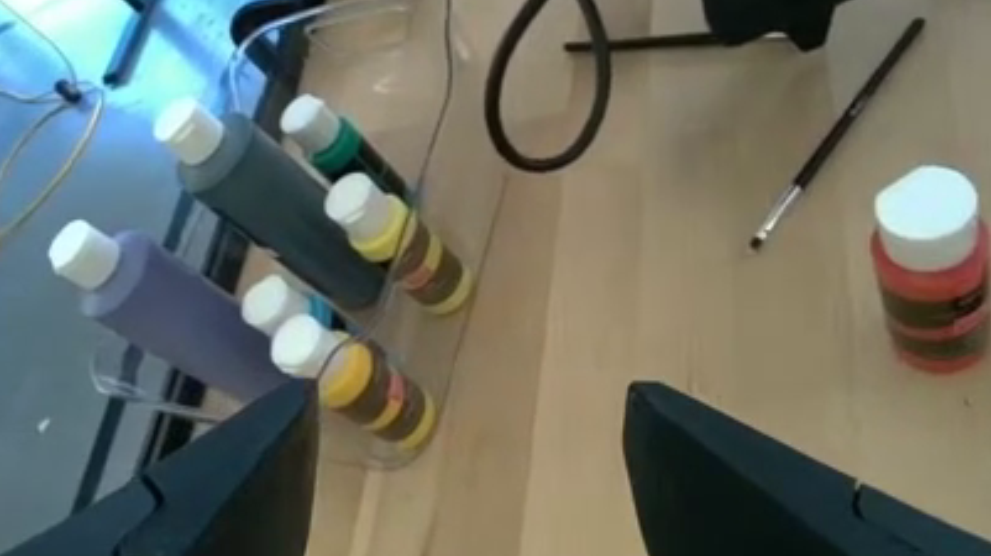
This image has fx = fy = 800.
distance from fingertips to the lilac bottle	12.4 in
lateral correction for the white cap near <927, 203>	Right: 6.0 in
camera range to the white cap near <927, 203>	9.6 in
